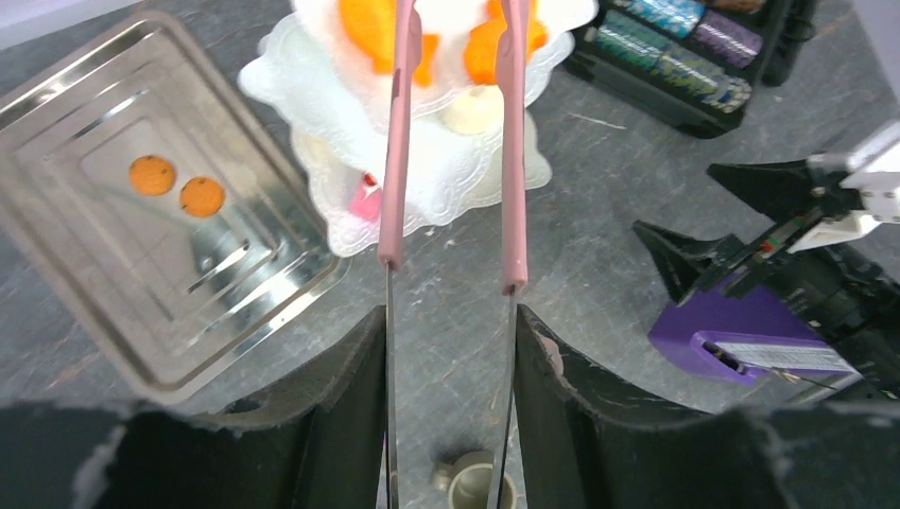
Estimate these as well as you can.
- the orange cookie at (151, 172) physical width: 5 cm
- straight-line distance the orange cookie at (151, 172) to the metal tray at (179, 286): 12 cm
